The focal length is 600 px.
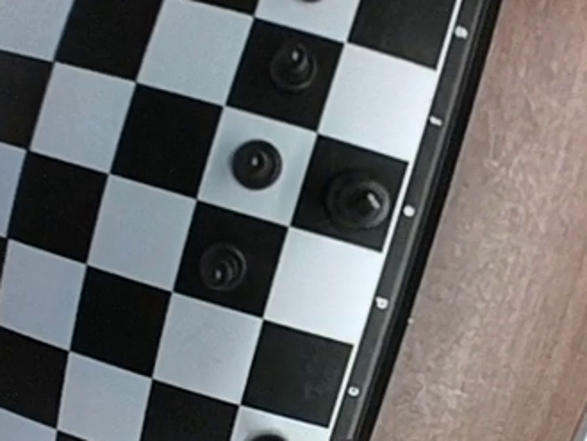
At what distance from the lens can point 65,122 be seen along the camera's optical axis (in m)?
0.195

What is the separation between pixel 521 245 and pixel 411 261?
0.157ft

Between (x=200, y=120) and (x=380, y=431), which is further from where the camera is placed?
(x=380, y=431)

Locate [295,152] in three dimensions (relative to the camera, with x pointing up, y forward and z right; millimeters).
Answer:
(22, 194, 0)

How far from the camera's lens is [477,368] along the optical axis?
0.212 meters

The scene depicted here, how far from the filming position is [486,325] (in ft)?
0.694

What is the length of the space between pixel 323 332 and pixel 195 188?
0.208 ft

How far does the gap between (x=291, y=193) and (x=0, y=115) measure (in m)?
0.108

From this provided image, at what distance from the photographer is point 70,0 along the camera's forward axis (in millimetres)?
193

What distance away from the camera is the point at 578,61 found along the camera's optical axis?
20.6cm

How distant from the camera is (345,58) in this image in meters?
0.192

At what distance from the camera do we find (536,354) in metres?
0.212

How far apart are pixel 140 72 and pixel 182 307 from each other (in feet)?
0.261

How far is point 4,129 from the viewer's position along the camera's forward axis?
19.6 cm

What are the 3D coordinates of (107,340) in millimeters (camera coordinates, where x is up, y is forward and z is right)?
(-40, 198, -64)

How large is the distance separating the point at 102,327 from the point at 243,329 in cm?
4.9

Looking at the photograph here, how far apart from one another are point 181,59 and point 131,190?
46 mm

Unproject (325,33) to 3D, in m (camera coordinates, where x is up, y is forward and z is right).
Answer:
(0.062, 0.192, 0.010)

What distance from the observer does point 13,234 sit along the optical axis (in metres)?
0.197

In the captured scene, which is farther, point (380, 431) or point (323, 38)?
point (380, 431)
